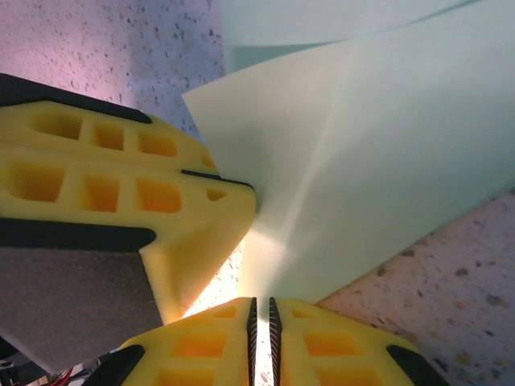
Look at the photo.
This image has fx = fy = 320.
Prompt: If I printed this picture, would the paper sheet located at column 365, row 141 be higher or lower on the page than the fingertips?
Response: higher

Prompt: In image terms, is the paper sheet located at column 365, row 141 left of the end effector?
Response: no

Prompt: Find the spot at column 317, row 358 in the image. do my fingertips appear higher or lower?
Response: higher

